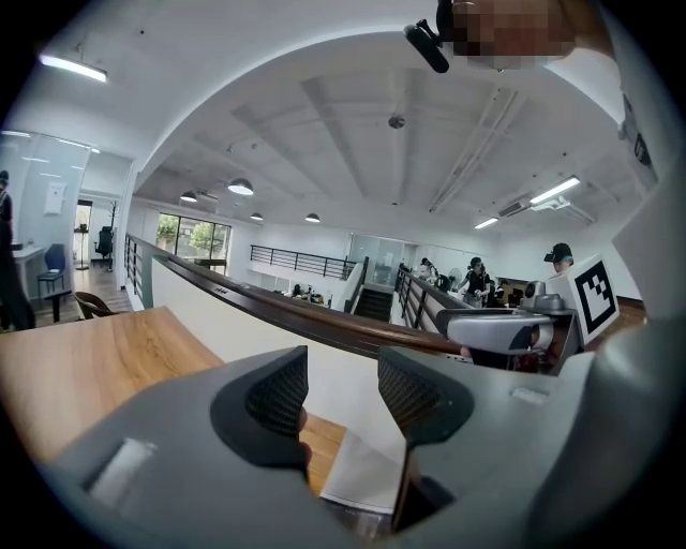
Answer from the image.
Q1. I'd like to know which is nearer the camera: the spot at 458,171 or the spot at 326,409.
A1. spot at 326,409

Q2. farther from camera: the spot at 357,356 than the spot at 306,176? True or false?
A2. False

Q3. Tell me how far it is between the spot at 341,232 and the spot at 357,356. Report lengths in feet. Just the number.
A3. 18.5

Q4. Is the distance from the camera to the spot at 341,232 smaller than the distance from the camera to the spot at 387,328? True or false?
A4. False

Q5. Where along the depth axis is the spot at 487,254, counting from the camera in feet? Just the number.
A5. 15.9

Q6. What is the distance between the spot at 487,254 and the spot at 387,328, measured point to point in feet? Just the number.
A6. 22.4

